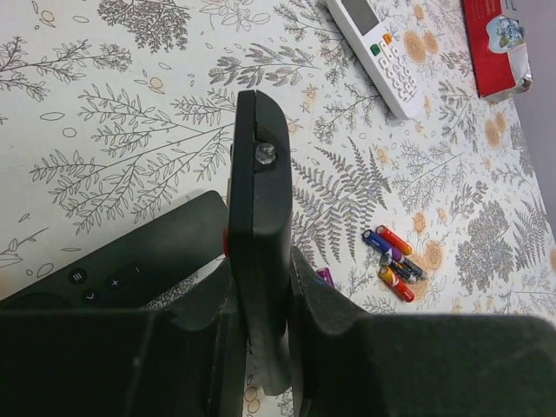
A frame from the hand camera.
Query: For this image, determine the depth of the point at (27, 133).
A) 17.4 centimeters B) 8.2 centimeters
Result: A
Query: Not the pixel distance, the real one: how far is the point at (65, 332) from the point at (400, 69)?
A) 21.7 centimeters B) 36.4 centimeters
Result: B
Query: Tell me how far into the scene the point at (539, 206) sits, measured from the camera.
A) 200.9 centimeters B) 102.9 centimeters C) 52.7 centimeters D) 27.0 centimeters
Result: C
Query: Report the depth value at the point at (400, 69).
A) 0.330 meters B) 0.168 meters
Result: A
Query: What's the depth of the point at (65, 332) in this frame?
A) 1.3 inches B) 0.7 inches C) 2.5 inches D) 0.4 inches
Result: A
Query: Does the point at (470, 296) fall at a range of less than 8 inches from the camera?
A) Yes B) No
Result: B
